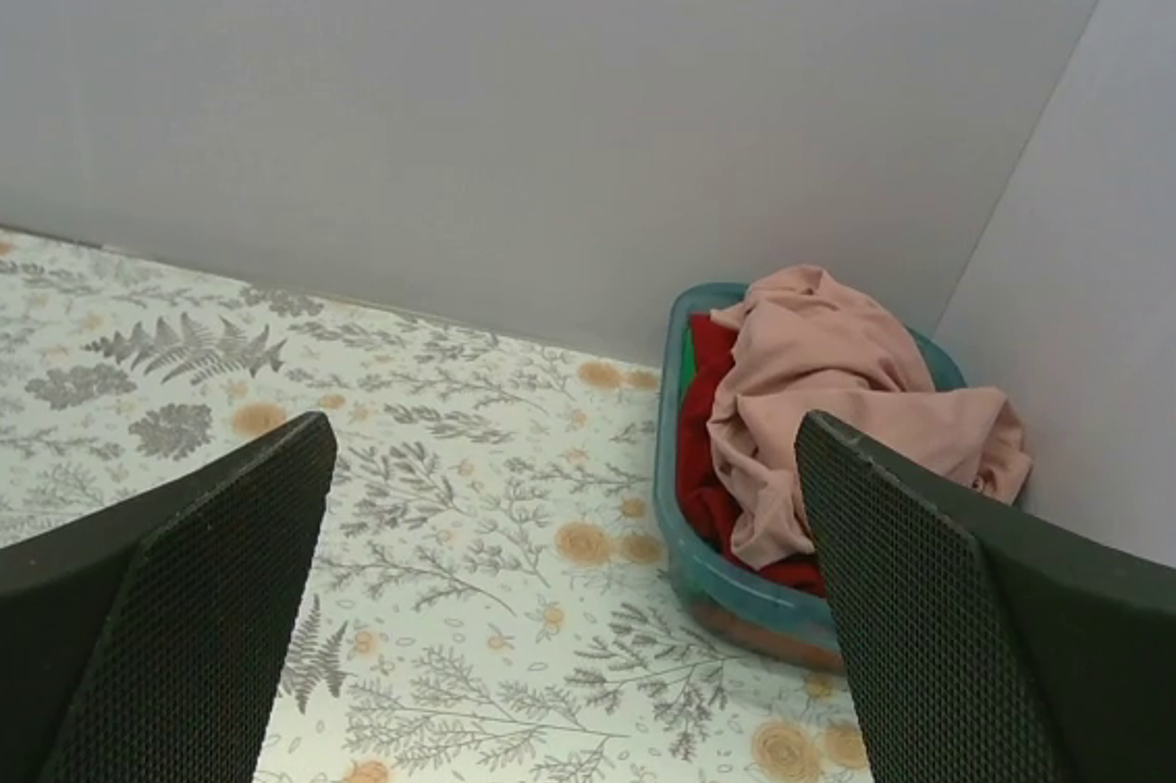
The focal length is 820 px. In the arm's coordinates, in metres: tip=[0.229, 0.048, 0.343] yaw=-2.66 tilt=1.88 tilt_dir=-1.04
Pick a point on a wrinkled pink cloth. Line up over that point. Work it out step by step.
Wrinkled pink cloth: at (821, 345)
Where the gripper would land: below the picture
Gap right in the picture ≈ 0.202 m
Gap up in the picture ≈ 0.347 m
Picture right, in the arm's axes = (cos(yaw), sin(yaw)) = (cos(-2.66), sin(-2.66)) = (-0.886, -0.463)
Picture up, in the arm's axes = (-sin(yaw), cos(yaw)) = (0.463, -0.886)
Move = gap right × picture right + gap up × picture up = 0.202 × (-0.886, -0.463) + 0.347 × (0.463, -0.886) = (-0.018, -0.401) m
Target = tip + move = (0.229, 0.048) + (-0.018, -0.401) = (0.211, -0.353) m
Length of the move = √((-0.018)² + (-0.401)²) = 0.401 m
Lined up before the move (within 0.02 m)? 0.401 ≥ 0.02, so no
